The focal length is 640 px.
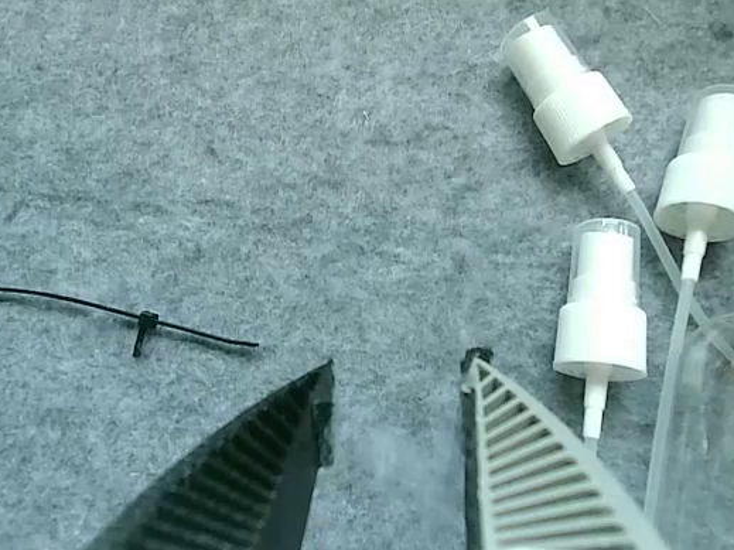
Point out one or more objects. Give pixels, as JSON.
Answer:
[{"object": "black zip tie", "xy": [144, 327]}]

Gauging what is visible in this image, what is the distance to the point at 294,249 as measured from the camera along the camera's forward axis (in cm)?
19.5

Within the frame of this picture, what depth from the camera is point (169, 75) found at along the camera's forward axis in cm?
21.6

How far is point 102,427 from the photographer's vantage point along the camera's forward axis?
184 mm

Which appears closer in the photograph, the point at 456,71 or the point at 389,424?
the point at 389,424

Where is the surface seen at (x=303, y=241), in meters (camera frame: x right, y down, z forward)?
(-0.020, -0.010, 0.196)

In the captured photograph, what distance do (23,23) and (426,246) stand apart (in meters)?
0.165

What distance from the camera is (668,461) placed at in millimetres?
171

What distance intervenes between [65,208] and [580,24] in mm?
176

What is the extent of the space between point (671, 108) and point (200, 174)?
14.8 centimetres

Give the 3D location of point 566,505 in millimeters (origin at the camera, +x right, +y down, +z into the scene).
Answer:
(28, 32, 89)

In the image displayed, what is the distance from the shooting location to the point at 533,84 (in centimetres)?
18.8

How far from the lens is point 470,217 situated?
0.194m

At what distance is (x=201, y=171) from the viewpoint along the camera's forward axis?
0.205 metres

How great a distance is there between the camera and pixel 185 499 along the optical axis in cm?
9.2

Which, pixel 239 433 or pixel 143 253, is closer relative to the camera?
pixel 239 433

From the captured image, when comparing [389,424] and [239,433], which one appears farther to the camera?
[389,424]

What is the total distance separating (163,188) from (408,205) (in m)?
0.078
